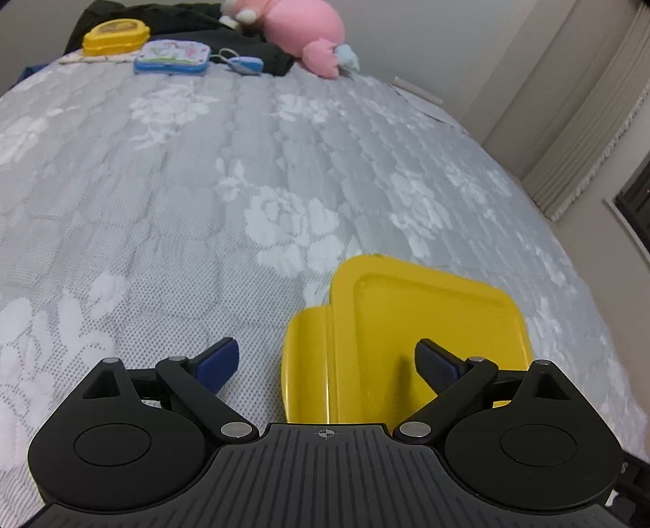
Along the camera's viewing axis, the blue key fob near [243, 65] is 20.4 in out.
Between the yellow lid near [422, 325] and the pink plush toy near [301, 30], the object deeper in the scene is the pink plush toy.
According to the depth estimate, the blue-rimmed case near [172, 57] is 16.5 in from the camera.
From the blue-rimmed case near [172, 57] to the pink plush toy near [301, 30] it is 16.7 in.
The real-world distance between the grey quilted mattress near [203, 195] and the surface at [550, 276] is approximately 25.5 in.
